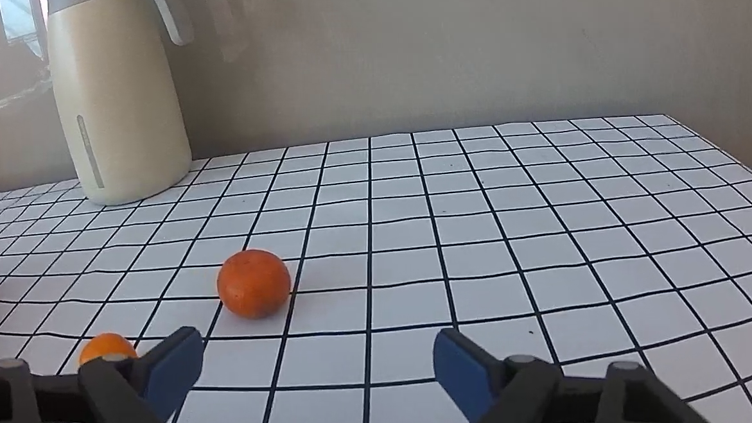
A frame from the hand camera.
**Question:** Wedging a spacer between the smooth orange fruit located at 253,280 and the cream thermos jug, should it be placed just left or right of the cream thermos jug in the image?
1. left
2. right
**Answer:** 2

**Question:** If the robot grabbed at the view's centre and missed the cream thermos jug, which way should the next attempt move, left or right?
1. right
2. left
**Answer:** 2

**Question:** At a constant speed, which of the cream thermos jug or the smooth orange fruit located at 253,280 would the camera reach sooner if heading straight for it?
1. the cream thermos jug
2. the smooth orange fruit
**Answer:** 2

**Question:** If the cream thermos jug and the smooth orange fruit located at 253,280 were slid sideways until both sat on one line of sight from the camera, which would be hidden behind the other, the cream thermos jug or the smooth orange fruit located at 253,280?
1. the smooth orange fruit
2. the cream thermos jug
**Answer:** 2

